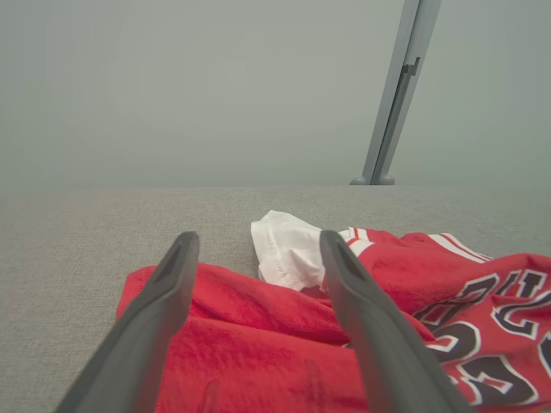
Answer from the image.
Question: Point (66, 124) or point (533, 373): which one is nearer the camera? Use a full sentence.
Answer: Looking at point (66, 124) and point (533, 373), what sits nearer the lens is point (533, 373).

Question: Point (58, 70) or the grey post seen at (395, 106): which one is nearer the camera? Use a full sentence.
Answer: Looking at point (58, 70) and the grey post seen at (395, 106), what sits nearer the lens is point (58, 70).

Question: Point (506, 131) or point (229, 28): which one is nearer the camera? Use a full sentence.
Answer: Looking at point (506, 131) and point (229, 28), what sits nearer the lens is point (229, 28).

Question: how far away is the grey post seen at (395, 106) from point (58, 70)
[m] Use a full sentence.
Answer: The estimated distance from the grey post seen at (395, 106) to point (58, 70) is 0.667 m.

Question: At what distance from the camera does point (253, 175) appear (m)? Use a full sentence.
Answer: In this image, the depth of point (253, 175) is roughly 0.697 m.

